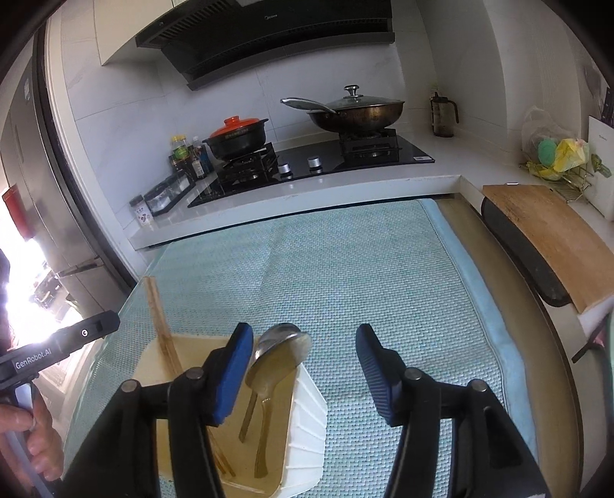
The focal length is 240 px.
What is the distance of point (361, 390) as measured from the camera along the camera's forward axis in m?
0.232

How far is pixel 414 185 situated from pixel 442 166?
0.121 metres

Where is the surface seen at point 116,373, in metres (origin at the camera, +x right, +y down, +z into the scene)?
(-0.364, 0.211, 0.312)

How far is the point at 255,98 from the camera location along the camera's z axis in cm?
83.6

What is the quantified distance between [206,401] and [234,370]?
0.023 m

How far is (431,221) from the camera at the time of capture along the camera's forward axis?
0.424 metres

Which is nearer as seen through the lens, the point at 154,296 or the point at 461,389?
the point at 461,389

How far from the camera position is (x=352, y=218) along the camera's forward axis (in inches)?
19.47

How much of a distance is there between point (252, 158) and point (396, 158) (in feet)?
1.523

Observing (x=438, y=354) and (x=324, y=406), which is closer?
(x=324, y=406)

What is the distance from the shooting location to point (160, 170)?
0.831 metres

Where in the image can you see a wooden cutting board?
(553, 238)

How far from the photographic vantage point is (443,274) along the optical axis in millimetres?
324

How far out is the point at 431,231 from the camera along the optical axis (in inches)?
15.95

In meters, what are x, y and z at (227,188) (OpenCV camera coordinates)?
(-0.241, -0.246, 0.697)

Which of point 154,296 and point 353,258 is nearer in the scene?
point 154,296

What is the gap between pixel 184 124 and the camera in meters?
0.901

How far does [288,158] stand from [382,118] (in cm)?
37.1
